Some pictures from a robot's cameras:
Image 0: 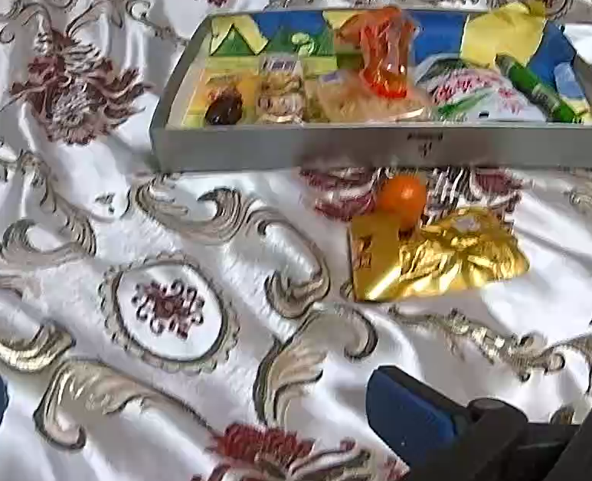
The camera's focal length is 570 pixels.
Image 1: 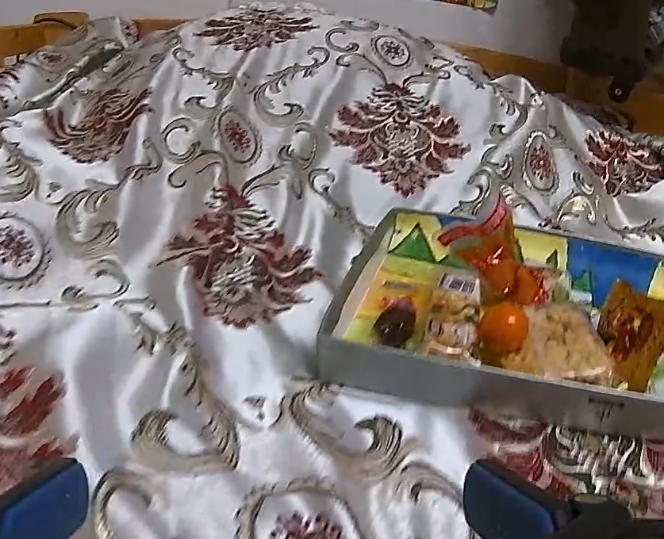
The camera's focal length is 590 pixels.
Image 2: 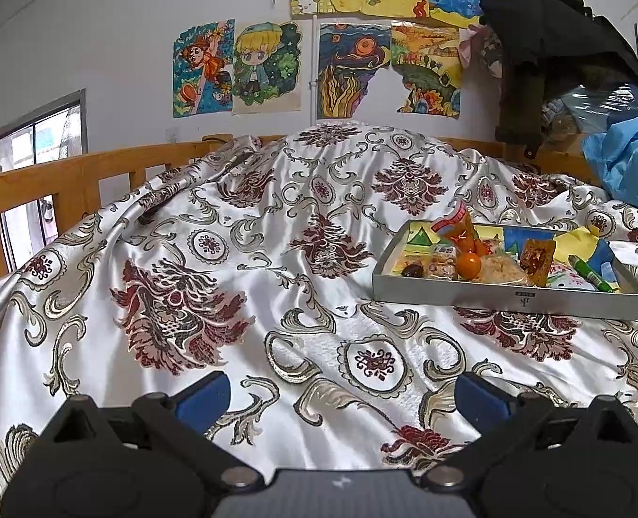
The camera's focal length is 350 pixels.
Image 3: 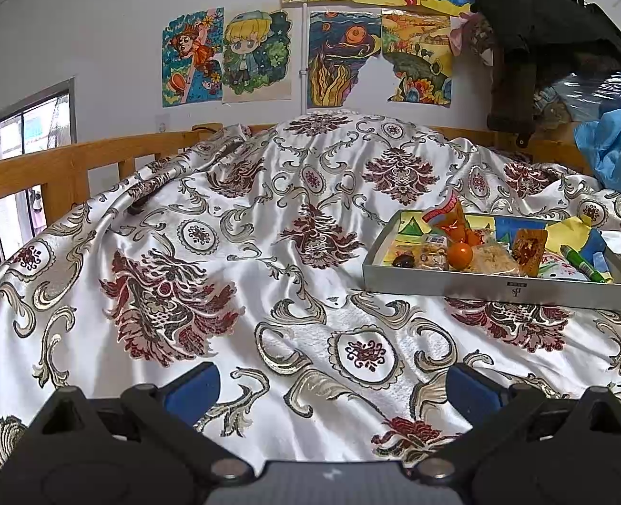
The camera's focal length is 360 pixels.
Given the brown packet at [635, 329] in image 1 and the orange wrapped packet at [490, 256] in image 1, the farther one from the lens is the orange wrapped packet.
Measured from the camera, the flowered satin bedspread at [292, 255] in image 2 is 0.48 metres away.
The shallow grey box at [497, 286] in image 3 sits 0.35 metres from the camera.
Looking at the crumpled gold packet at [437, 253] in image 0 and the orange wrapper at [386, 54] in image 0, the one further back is the orange wrapper.
